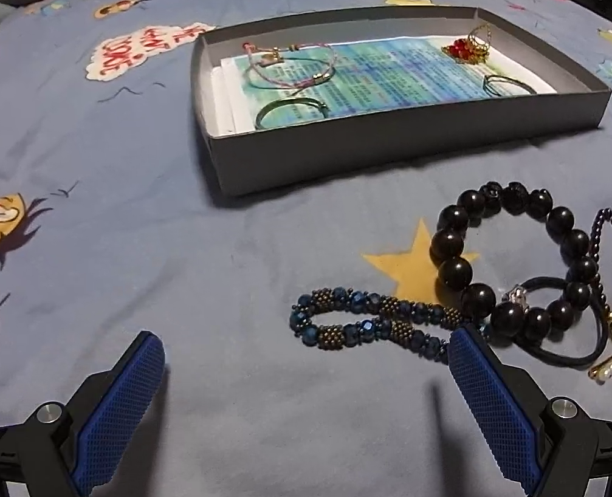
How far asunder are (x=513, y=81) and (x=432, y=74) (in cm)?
7.7

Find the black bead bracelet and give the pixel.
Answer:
(515, 249)

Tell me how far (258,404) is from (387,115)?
13.9 cm

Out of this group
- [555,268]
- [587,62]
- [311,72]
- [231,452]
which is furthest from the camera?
[587,62]

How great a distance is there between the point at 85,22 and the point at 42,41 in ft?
0.280

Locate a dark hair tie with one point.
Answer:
(560,349)

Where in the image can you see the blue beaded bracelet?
(372, 322)

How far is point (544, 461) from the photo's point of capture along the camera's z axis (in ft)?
0.184

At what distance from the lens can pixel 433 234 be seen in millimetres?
164

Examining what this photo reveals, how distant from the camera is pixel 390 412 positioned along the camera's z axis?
0.122m

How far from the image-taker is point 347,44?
0.312 metres

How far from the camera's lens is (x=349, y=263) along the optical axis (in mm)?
156

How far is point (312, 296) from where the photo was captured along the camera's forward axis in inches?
5.71

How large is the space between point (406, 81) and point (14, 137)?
0.332 m

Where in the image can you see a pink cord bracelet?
(290, 70)

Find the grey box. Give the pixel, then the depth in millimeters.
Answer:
[405, 127], 178 millimeters

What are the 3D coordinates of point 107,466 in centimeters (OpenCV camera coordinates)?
(-4.6, 5.2, 6.8)

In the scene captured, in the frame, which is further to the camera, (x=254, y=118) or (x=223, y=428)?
(x=254, y=118)

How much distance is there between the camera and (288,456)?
112 mm

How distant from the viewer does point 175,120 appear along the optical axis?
9.35 inches

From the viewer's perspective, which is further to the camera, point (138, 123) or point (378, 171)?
point (138, 123)

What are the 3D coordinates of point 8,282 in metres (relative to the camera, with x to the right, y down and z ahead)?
(-0.142, 0.018, 0.138)
